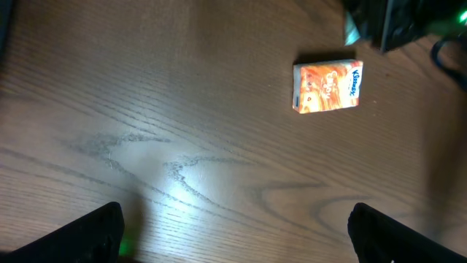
Q: How long is the orange-red packet at its longest point?
(A) 0.038 m
(B) 0.151 m
(C) 0.076 m
(D) 0.298 m
A: C
Q: Edge to edge, how wide is the orange-red packet?
(A) 0.053 m
(B) 0.031 m
A: A
Q: Can you tell how far the orange-red packet is from the camera?
(A) 0.413 m
(B) 0.661 m
(C) 1.057 m
(D) 0.258 m
A: D
